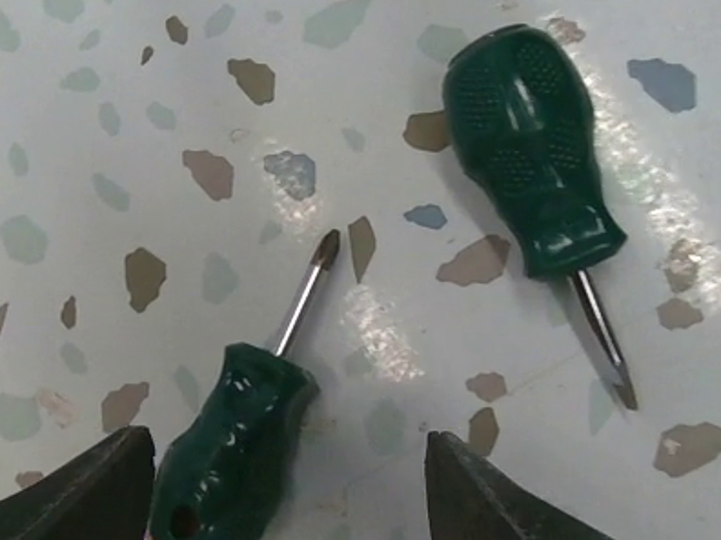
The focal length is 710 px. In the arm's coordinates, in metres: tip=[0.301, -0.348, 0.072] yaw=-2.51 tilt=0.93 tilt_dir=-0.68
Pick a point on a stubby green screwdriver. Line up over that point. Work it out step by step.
Stubby green screwdriver: at (223, 468)
Where the gripper would land: (358, 425)
Gap right in the picture ≈ -0.026 m
Gap up in the picture ≈ -0.009 m
Picture right, in the arm's axes = (cos(yaw), sin(yaw)) = (cos(-2.51), sin(-2.51)) = (-0.807, -0.590)
Picture up, in the arm's axes = (-sin(yaw), cos(yaw)) = (0.590, -0.807)
Move = gap right × picture right + gap up × picture up = -0.026 × (-0.807, -0.590) + (-0.009) × (0.590, -0.807) = (0.016, 0.023) m
Target = tip + move = (0.301, -0.348) + (0.016, 0.023) = (0.317, -0.325) m
Length of the move = √(0.016² + 0.023²) = 0.028 m
Already lined up (within 0.02 m)? 0.028 ≥ 0.02, so no
